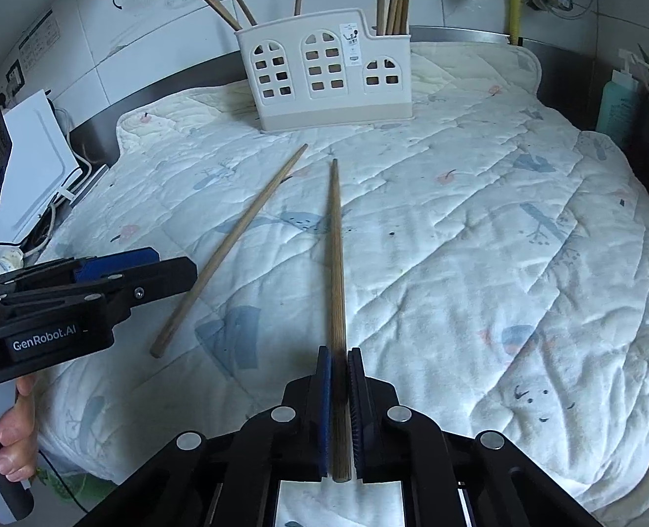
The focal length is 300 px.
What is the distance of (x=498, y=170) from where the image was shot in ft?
0.711

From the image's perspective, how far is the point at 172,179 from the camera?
12.40 inches

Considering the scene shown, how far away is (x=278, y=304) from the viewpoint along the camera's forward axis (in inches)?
6.30

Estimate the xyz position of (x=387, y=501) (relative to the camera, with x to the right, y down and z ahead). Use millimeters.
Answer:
(23, 89, 86)

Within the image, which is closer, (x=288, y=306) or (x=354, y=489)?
(x=354, y=489)

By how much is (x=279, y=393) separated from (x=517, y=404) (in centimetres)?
10.4

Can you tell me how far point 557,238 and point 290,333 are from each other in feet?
0.579

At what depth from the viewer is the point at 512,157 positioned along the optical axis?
9.05 inches

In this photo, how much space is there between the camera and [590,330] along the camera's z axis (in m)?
0.108

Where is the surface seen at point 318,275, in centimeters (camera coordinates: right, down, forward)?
(-0.4, 0.7, 17.0)

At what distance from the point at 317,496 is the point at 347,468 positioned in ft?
0.057

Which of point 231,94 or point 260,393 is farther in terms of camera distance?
point 231,94

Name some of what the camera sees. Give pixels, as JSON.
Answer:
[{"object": "white board", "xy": [36, 162]}]

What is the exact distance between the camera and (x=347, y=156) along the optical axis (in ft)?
0.869

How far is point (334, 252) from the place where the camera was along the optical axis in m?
0.178

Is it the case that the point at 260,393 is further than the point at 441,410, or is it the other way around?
the point at 260,393

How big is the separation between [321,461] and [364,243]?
134 millimetres

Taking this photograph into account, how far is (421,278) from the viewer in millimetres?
155
